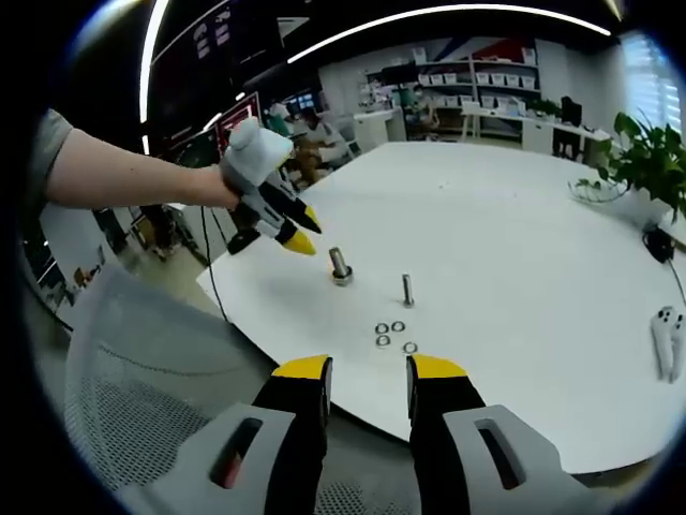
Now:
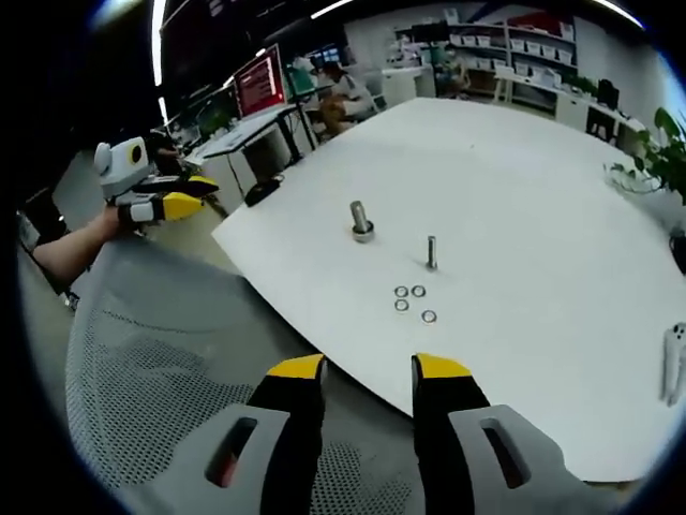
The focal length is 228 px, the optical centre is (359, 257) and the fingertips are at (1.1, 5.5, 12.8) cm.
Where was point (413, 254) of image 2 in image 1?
[390, 293]
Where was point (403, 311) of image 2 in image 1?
[385, 346]
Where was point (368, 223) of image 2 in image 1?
[347, 268]
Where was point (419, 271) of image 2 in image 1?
[397, 308]
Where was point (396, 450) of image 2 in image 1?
[394, 473]
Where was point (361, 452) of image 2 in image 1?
[360, 483]
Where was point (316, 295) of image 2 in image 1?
[302, 338]
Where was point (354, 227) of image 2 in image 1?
[333, 272]
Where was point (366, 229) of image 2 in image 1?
[345, 273]
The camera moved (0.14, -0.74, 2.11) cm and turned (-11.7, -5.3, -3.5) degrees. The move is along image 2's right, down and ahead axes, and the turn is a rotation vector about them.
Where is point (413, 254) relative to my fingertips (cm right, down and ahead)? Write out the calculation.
Match in image 1: (390, 293)
Lens distortion: small
Without the rotation = (390, 293) rotated by (11.7, 5.3, 3.5) degrees = (411, 249)
Shift in y = 249 − 254 = -5 px, too small to triangulate
Estimated depth ≈ 33.1 cm
Right of the camera ≈ 8.0 cm
Down from the camera ≈ -0.4 cm
From the fingertips = (right, down, depth) − fingertips = (8.0, -0.4, 33.1) − (1.1, 5.5, 12.8) = (6.9, -5.9, 20.3) cm
Between the fingers? no
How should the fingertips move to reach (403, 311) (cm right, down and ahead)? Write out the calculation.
Match in image 1: (385, 346)
Lens distortion: too large to triangulate
Estimated depth ≈ 27.6 cm
Right of the camera ≈ 5.5 cm
Down from the camera ≈ 6.8 cm
From the fingertips = (right, down, depth) − fingertips = (5.5, 6.8, 27.6) − (1.1, 5.5, 12.8) = (4.4, 1.3, 14.8) cm
Between the fingers? no
